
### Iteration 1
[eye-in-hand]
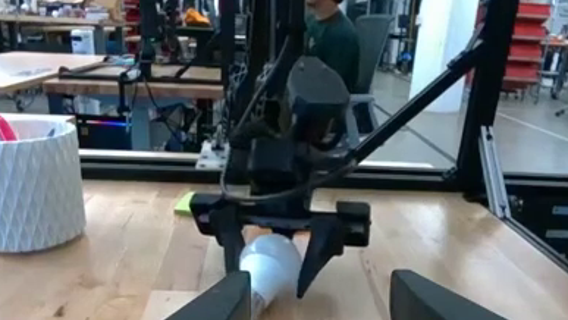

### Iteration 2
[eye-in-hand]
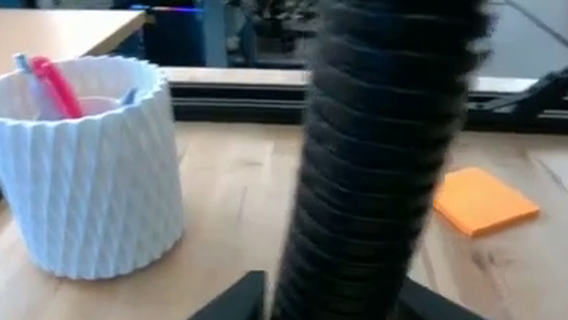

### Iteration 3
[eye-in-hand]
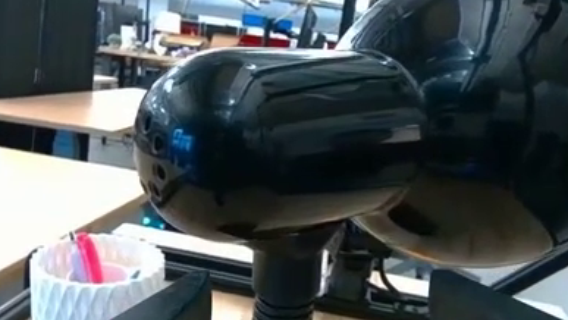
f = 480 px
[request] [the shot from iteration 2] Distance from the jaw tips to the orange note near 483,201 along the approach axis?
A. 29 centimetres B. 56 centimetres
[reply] A
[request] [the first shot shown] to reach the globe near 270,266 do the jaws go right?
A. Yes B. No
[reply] B
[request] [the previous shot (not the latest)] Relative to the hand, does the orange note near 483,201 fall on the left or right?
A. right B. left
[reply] A
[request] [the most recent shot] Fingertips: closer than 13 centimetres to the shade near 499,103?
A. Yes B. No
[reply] A
